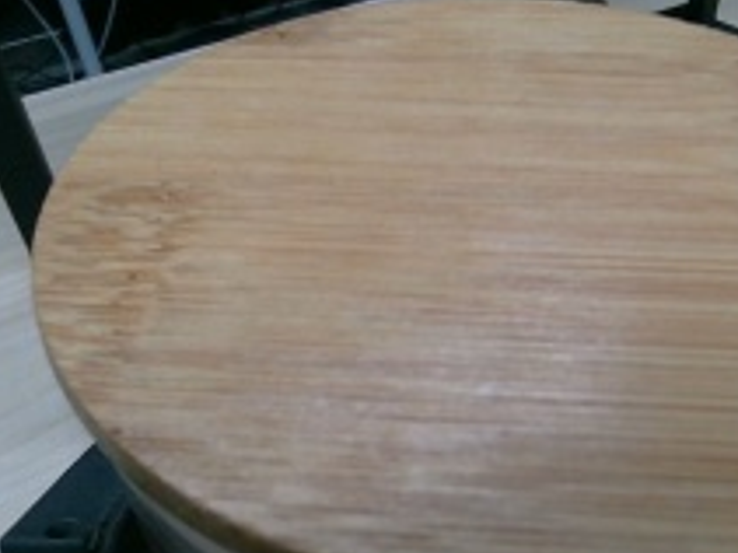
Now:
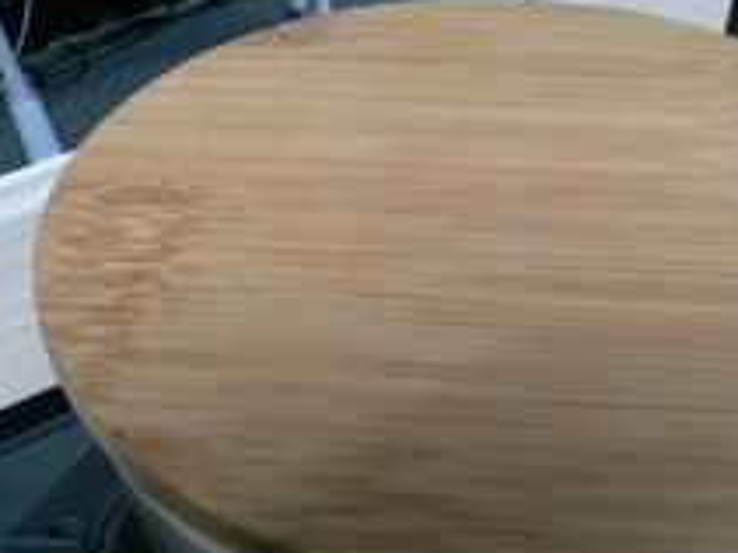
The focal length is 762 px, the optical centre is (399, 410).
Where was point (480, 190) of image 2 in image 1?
moved
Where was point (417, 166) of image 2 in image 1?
moved
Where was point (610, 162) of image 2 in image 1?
moved
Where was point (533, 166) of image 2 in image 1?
moved
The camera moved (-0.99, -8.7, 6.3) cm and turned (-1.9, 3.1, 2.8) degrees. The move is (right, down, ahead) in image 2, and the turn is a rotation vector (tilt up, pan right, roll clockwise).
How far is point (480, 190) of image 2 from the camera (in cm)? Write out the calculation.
In image 1: it moved, so can't triangulate
Depth ~ 5.3 cm
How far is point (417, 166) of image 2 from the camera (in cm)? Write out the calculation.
In image 1: it moved, so can't triangulate
Depth ~ 5.4 cm
